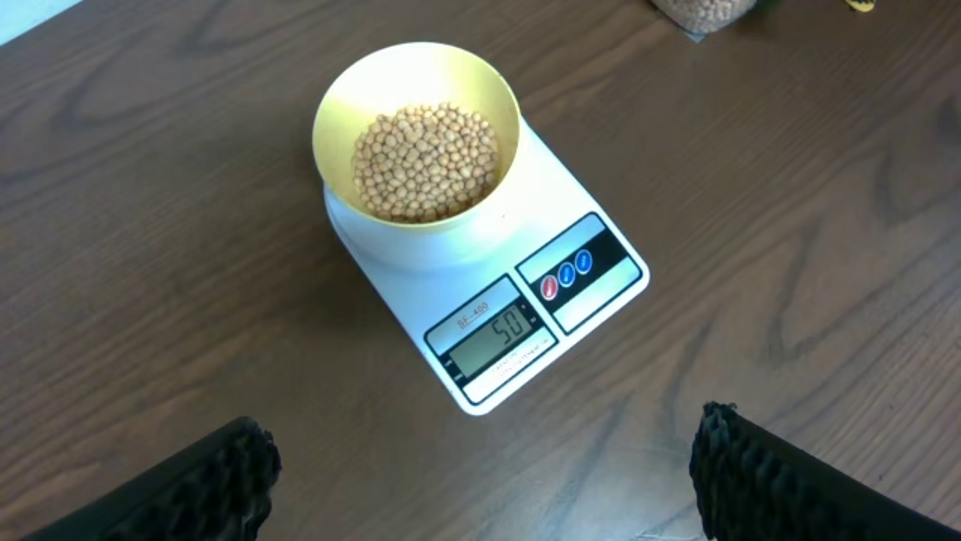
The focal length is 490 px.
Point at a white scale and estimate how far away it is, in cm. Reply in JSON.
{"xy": [499, 287], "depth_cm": 31.3}
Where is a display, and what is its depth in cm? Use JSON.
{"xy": [505, 329], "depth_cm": 30.8}
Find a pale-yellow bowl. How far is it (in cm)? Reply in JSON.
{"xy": [415, 74], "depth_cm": 30.7}
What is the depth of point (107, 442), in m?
0.307
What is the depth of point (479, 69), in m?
0.294
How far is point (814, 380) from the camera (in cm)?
31.5
